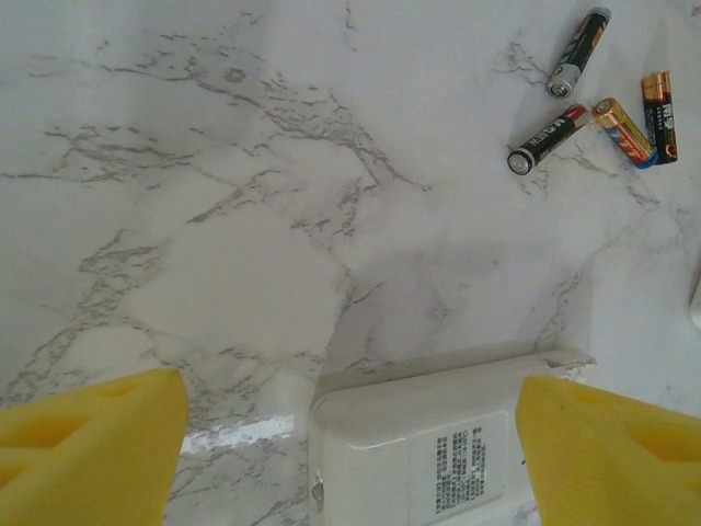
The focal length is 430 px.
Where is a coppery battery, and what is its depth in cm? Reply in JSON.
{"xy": [655, 84], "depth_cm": 20.1}
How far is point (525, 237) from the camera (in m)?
0.173
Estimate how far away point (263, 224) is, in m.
0.122
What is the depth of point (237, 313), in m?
0.120
